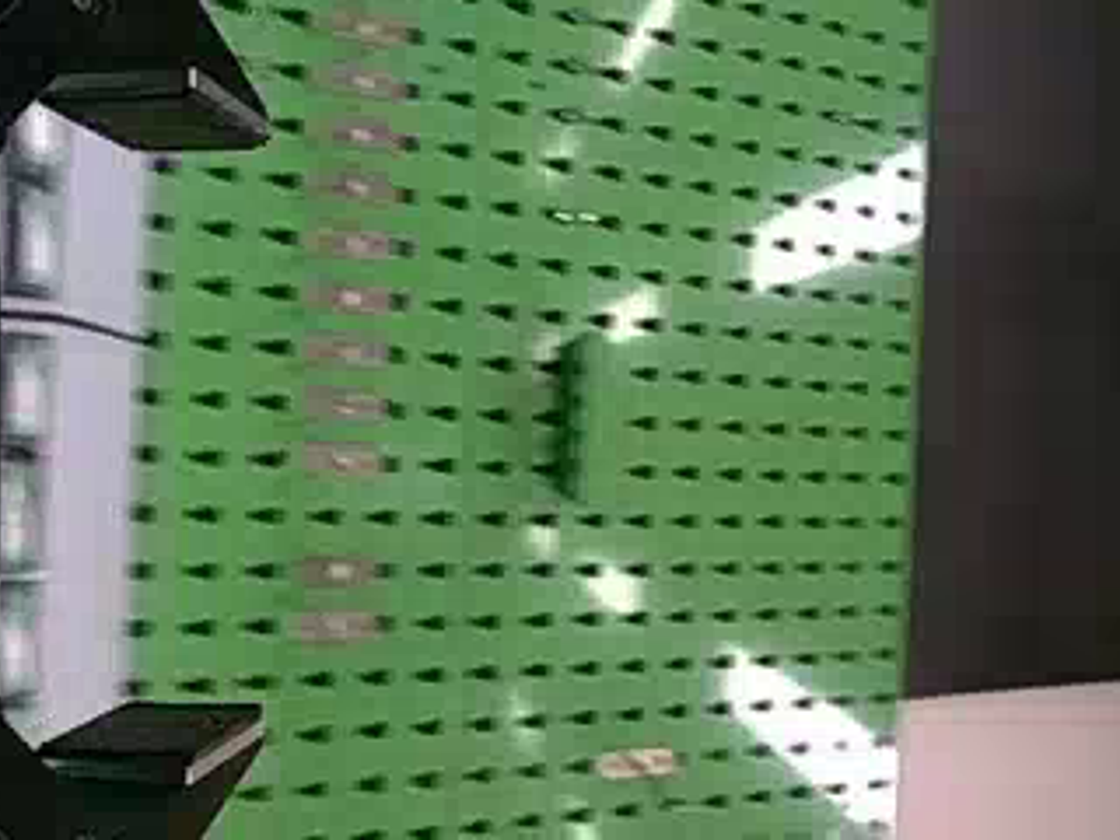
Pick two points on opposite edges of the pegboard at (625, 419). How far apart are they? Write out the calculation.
Real size ~ 76.0 cm
Opposite edges: (145, 419), (908, 419)
Size in pixels = 908 - 145 = 763 px
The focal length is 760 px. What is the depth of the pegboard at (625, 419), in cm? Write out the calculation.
Distance = focal length * real size / size in pixels = 760 * 76.0 / 763 = 75.7 cm
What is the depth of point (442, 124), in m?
0.711
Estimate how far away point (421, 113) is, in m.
0.706
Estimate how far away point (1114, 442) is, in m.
1.036
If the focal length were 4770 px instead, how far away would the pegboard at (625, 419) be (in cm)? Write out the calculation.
Distance = focal length * real size / size in pixels = 4770 * 76.0 / 763 = 475.1 cm
